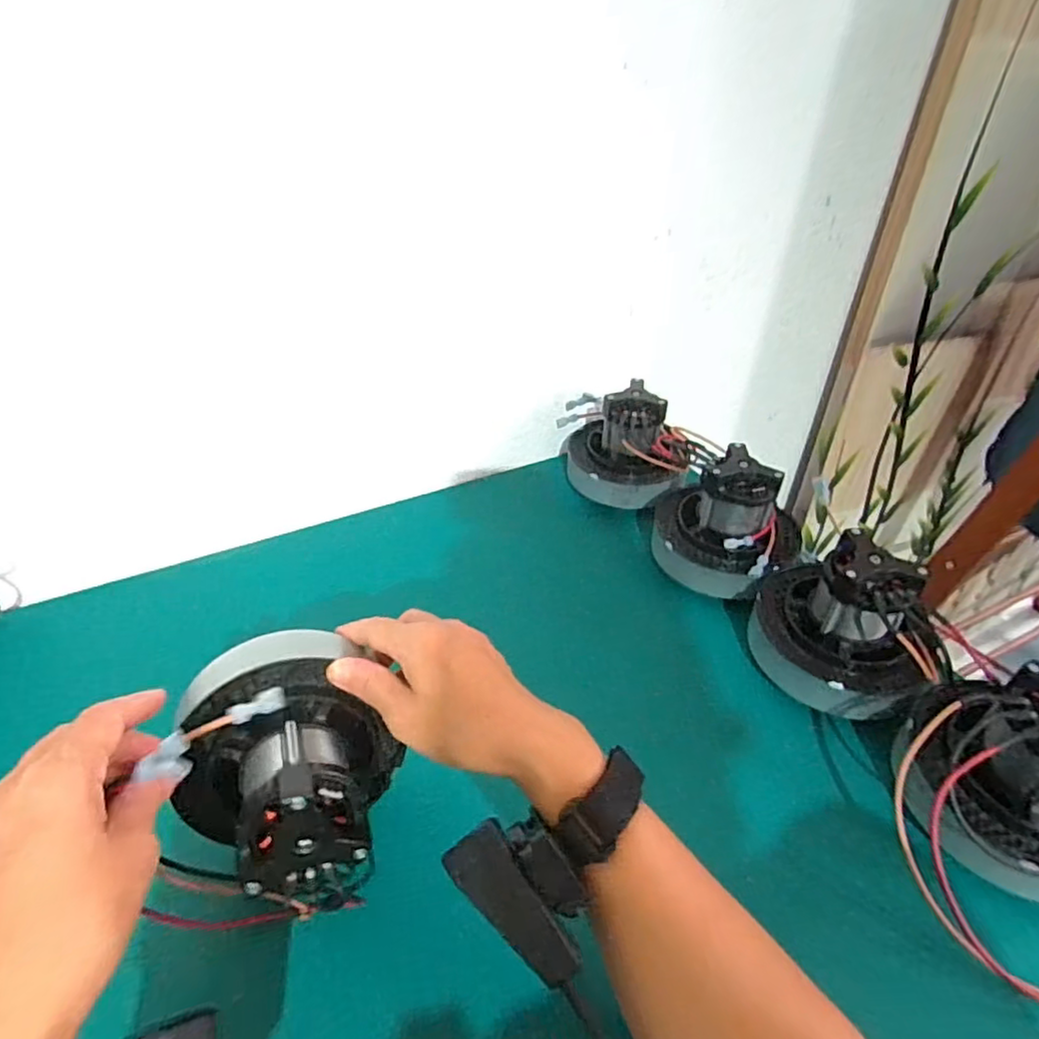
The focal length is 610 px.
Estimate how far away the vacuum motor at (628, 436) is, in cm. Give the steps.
Opposite edges: (607, 394), (635, 510)
Real span: about 12.7 cm
Span in the image = sqrt((635 - 607)^2 + (510 - 394)^2) = 119 px
Distance from the camera = focal length * real span / span in the image = 610 * 12.7 / 119 = 65.1 cm
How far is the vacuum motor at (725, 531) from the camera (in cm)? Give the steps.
Opposite edges: (658, 568), (783, 474)
Real span: about 13.9 cm
Span in the image = sqrt((783 - 658)^2 + (568 - 474)^2) = 156 px
Distance from the camera = focal length * real span / span in the image = 610 * 13.9 / 156 = 54.4 cm
